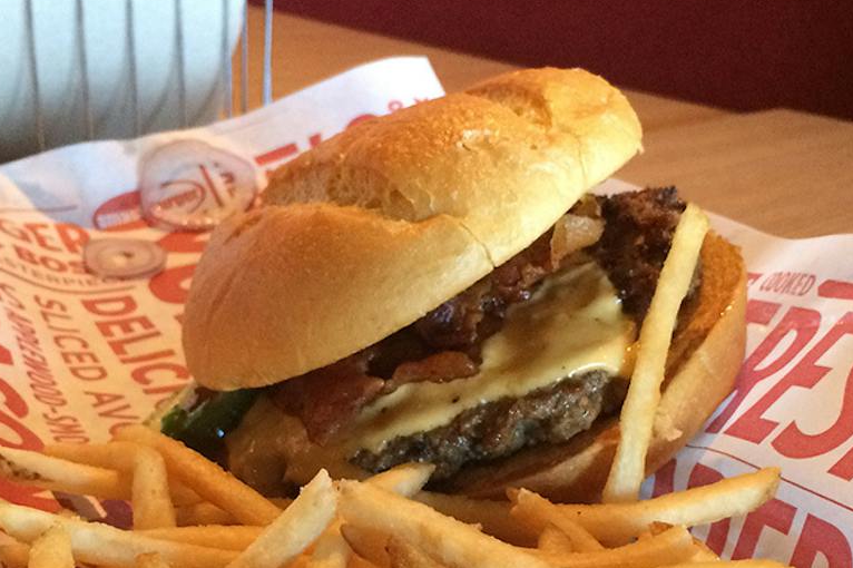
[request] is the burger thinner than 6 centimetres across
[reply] no
